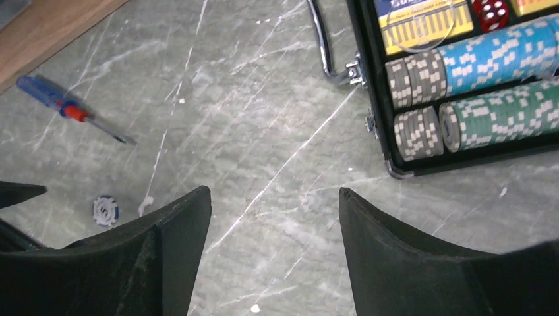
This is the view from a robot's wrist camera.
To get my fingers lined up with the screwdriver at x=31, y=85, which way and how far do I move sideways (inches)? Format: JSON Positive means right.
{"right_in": -13}

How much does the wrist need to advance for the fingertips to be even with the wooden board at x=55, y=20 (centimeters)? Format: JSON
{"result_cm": 28}

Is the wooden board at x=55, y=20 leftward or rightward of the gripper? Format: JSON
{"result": "left"}

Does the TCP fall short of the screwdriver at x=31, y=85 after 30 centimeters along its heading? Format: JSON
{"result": false}

